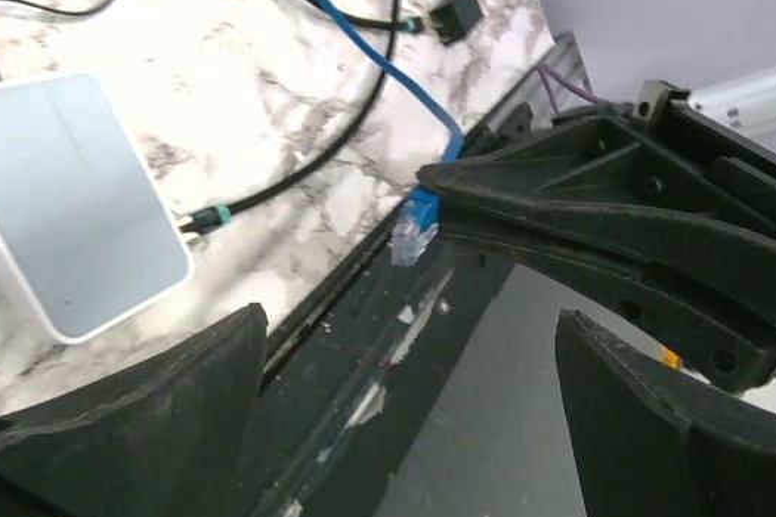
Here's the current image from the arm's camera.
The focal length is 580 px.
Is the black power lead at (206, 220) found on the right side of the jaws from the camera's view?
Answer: No
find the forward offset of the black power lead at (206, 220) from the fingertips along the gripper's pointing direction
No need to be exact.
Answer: 0.12 metres
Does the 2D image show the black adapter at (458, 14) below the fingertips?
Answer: No
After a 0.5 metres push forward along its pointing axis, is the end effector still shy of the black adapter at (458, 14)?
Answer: No
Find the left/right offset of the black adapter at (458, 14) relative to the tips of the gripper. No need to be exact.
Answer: Right 0.03 metres
